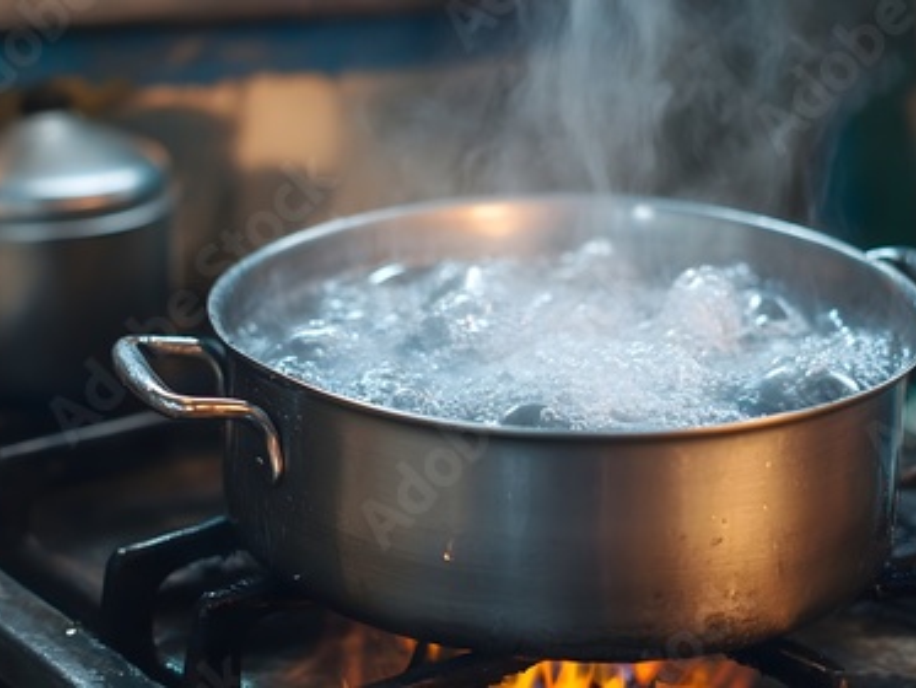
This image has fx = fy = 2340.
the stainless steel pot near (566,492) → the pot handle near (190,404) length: 14 cm
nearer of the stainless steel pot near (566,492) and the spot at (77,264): The stainless steel pot near (566,492)
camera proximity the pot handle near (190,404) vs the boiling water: The pot handle
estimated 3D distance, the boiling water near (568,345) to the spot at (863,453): 17 cm
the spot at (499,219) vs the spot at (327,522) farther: The spot at (499,219)
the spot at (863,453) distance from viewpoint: 85 cm
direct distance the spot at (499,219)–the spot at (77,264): 21 cm
